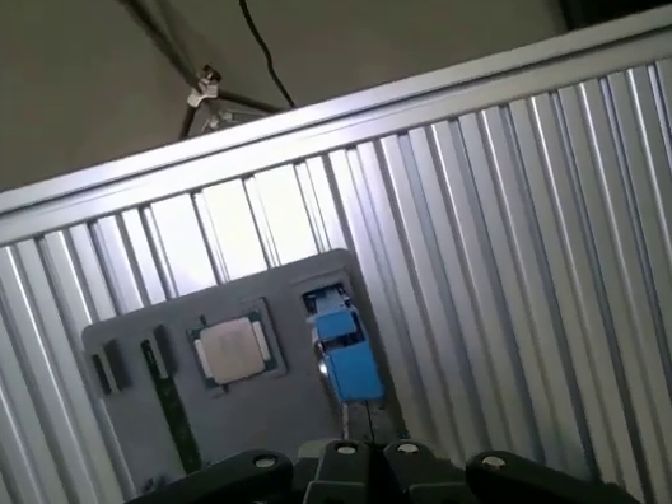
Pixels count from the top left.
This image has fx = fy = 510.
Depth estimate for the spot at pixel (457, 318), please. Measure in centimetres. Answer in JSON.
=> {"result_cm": 38.7}
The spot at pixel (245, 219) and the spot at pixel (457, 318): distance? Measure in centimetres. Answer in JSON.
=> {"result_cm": 17.8}
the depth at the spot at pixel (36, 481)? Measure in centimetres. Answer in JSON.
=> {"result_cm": 36.9}
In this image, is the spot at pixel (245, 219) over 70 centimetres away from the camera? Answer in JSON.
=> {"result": false}
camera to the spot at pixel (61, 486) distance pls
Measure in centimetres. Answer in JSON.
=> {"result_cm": 37.0}
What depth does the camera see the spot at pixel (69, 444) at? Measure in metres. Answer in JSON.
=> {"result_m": 0.369}
